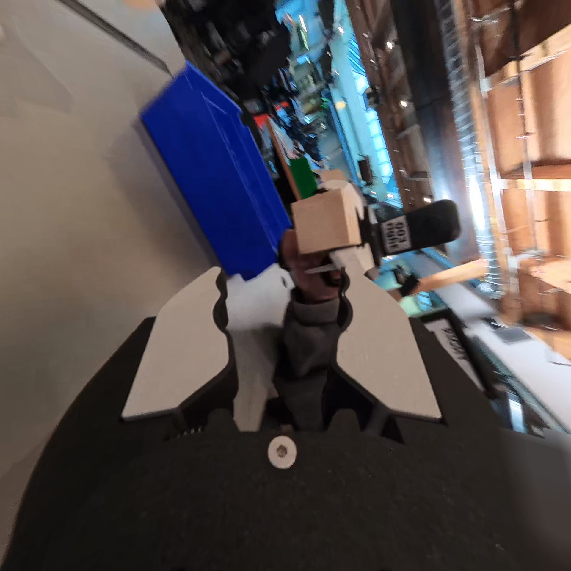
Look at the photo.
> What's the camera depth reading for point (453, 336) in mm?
682 millimetres
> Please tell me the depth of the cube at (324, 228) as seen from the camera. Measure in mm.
172 millimetres
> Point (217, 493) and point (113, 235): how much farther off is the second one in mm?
200 millimetres
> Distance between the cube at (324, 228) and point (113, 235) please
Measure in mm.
216 millimetres
